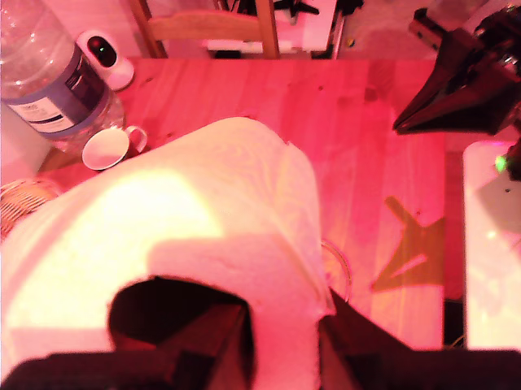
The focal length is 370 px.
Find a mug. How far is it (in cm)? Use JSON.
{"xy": [109, 146], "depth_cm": 63.0}
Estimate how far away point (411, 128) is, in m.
0.29
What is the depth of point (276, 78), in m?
0.72
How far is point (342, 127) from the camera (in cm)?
63.8
